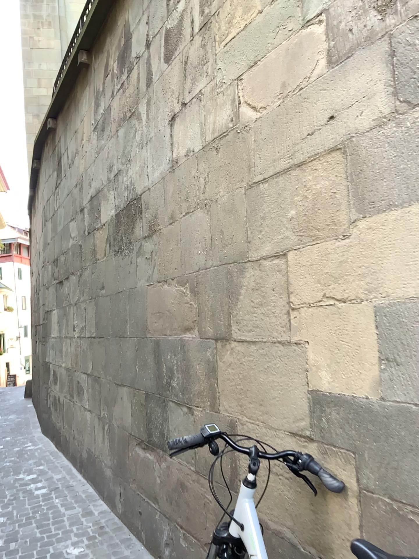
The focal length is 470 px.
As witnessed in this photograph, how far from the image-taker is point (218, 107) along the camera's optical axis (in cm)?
228

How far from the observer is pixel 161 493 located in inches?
111

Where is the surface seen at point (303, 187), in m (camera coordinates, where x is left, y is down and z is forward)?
(-0.35, -0.34, 1.75)

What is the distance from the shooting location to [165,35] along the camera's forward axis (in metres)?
2.88

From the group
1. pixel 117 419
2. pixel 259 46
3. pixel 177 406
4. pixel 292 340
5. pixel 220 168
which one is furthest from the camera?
pixel 117 419

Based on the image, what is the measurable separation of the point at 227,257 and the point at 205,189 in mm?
418

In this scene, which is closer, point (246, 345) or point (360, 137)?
point (360, 137)

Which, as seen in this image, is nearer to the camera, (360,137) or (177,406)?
(360,137)

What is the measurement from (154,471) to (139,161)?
2016mm

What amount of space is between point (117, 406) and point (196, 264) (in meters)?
1.69

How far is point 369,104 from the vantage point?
148 cm

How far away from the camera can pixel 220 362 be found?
2227mm

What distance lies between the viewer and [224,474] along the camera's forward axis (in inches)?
85.3

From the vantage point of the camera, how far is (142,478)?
312 cm

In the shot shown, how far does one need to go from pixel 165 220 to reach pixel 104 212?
1.26 meters

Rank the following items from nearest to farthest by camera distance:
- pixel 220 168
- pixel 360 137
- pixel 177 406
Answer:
pixel 360 137, pixel 220 168, pixel 177 406

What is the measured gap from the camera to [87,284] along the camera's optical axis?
448cm

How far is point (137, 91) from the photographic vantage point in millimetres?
3262

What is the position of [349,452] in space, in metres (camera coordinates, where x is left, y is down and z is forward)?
(-0.45, 0.57, 1.53)

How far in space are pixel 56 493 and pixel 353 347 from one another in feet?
12.1

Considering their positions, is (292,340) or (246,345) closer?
(292,340)

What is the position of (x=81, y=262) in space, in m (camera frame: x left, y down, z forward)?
(1.30, -0.16, 4.71)

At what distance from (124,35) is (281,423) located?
124 inches
